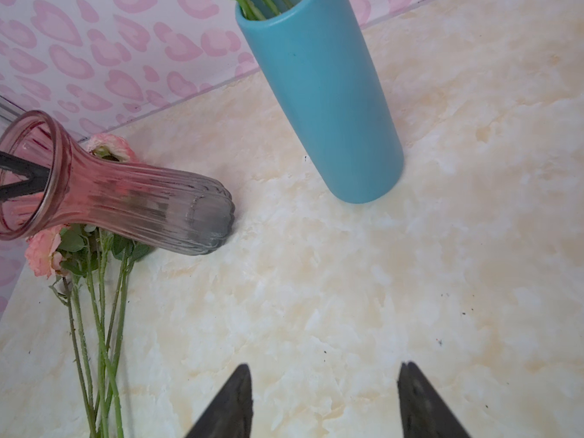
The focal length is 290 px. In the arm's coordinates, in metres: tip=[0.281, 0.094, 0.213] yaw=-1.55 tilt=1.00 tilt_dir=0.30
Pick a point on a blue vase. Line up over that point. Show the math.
Blue vase: at (310, 49)
Spot straight below the gripper: (410, 375)
Offset right in the image ≈ -0.010 m
Offset up in the image ≈ 0.173 m
Image right, in the arm's axes = (cos(yaw), sin(yaw)) = (cos(-1.55), sin(-1.55)) = (0.021, -1.000)
Image up, in the arm's axes = (-sin(yaw), cos(yaw)) = (1.000, 0.021)
Move = offset right × image right + offset up × image up = -0.010 × (0.021, -1.000) + 0.173 × (1.000, 0.021) = (0.173, 0.014) m
Target = tip + move = (0.281, 0.094) + (0.173, 0.014) = (0.454, 0.108) m
Length of the move = √(0.173² + 0.014²) = 0.174 m
Already lined up (within 0.02 m)? 0.174 ≥ 0.02, so no
